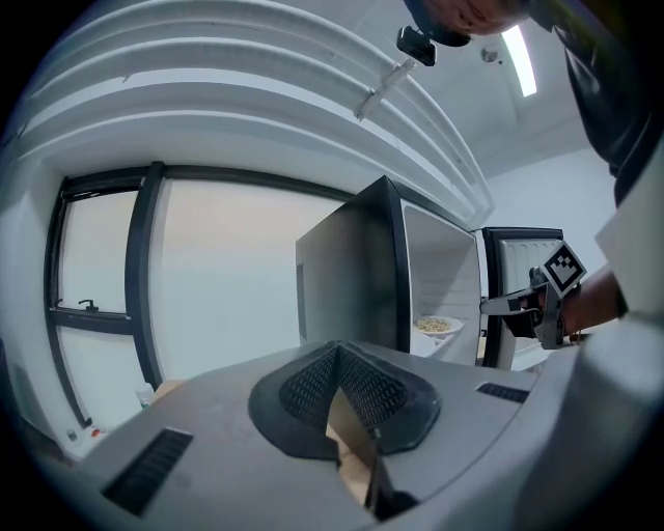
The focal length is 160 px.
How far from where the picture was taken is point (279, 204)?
92.2 cm

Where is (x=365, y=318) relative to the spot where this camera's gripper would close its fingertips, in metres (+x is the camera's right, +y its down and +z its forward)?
(0.031, 0.014, 0.078)

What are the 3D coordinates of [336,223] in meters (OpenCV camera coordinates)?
(0.003, -0.067, 0.248)

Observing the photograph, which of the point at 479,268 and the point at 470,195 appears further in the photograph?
the point at 470,195

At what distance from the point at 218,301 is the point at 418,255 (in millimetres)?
946

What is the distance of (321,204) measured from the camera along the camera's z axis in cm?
107.2

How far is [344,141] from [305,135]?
0.876ft

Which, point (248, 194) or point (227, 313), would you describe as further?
point (248, 194)

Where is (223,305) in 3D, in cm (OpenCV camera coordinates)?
(-58.4, 21.3, 71.2)

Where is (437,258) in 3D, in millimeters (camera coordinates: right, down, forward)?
(327, -20, 450)

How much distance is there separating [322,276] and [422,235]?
23.0 centimetres

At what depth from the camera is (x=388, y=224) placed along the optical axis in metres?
0.159

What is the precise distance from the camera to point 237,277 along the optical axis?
30.07 inches

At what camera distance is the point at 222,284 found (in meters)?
0.722

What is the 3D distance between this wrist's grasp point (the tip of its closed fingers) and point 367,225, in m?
0.132

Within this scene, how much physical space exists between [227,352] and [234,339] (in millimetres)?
83

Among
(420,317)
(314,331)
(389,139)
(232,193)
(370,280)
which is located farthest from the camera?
(389,139)

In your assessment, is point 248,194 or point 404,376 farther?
point 248,194

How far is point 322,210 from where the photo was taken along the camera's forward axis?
1072 millimetres

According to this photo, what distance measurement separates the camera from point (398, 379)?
0.060 meters

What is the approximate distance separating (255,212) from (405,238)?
92.1 centimetres

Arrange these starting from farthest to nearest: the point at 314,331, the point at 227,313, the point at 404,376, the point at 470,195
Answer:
the point at 470,195
the point at 227,313
the point at 314,331
the point at 404,376

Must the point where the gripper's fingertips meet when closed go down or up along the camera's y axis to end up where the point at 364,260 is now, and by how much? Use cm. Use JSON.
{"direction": "up", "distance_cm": 5.9}

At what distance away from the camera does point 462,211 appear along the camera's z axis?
188.2 centimetres

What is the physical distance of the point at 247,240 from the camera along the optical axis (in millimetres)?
812

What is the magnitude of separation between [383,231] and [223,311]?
0.883m

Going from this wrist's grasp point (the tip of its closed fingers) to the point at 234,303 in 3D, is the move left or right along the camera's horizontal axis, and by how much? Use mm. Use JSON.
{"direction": "left", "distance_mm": 539}
